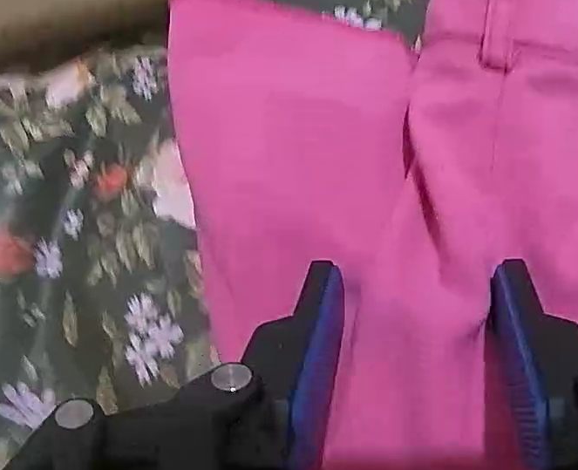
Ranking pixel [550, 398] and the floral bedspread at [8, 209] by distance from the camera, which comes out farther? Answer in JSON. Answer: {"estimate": "floral bedspread at [8, 209]"}
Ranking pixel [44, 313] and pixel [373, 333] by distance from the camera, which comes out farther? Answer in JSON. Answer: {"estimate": "pixel [44, 313]"}
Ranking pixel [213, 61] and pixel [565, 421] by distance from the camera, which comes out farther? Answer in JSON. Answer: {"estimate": "pixel [213, 61]"}
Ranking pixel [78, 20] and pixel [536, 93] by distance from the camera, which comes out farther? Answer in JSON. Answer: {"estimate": "pixel [78, 20]"}
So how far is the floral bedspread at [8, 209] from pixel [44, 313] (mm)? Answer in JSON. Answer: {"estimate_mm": 44}
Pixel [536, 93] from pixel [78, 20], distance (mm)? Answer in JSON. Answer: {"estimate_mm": 217}
